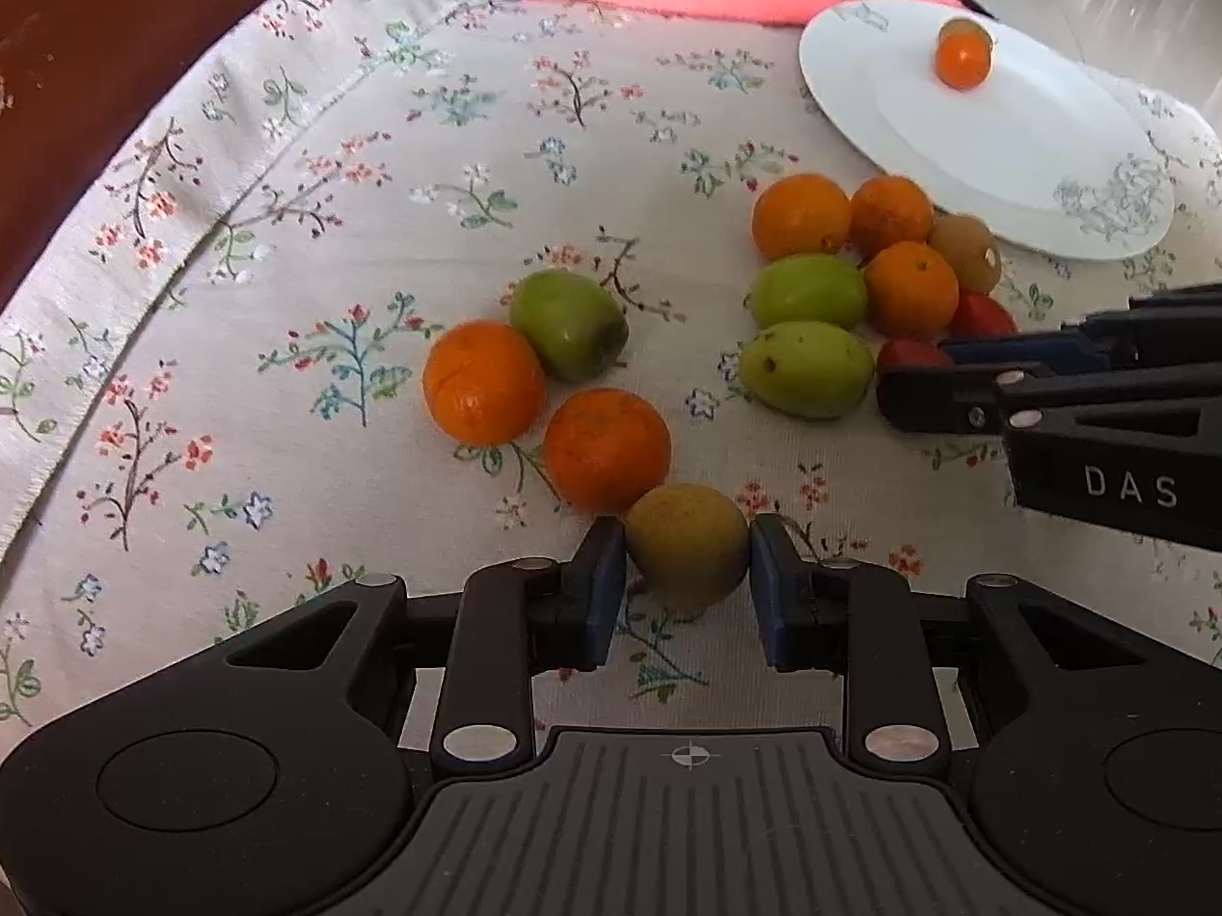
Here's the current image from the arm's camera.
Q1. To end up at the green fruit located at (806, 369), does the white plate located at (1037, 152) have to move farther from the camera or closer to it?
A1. closer

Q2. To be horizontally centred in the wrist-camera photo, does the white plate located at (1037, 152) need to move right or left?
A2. left

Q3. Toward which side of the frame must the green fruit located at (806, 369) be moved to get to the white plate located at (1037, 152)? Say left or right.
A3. right

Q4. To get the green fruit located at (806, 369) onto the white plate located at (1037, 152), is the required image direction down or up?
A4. up

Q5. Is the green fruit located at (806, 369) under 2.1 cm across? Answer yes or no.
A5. no

